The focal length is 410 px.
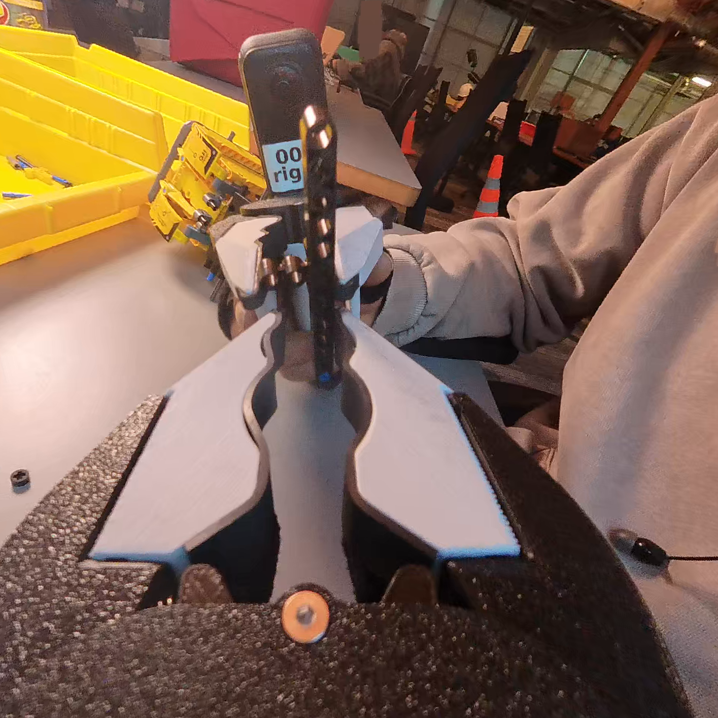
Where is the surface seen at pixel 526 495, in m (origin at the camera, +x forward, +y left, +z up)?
(0.076, -0.029, -0.024)

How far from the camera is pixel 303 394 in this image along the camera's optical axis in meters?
0.30

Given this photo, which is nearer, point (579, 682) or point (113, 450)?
point (579, 682)

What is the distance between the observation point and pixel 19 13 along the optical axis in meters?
0.47

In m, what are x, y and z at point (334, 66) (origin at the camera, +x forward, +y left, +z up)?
(3.253, 0.215, 2.346)

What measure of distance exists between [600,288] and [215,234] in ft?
1.06

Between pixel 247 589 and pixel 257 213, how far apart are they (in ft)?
0.62

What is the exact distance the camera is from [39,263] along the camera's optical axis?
0.30m

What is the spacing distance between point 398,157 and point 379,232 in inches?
31.26

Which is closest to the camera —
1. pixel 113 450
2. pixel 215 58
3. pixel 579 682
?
pixel 579 682

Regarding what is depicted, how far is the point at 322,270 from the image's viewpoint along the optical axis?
128mm

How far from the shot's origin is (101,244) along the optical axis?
1.156 feet

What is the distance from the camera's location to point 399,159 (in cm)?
85.6

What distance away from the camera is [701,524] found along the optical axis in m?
0.21

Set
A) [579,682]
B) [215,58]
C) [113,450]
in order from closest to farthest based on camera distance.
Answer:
[579,682], [113,450], [215,58]

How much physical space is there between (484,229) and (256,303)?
317mm

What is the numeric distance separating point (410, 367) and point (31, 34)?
0.70m

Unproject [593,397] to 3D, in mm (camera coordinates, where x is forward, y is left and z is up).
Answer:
(274, -144, -23)

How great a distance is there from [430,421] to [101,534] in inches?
2.57

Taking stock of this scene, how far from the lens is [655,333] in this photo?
258mm

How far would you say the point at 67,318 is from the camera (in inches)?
10.61

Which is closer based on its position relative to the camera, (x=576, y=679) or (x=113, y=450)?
(x=576, y=679)
